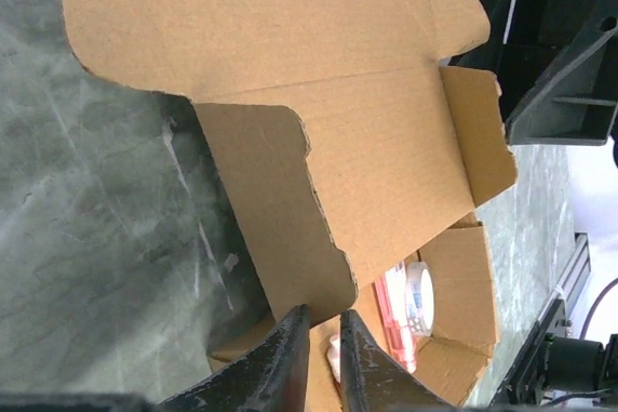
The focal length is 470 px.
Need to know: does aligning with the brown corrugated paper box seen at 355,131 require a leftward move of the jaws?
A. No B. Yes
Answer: A. No
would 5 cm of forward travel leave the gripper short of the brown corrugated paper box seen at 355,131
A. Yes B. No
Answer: A. Yes
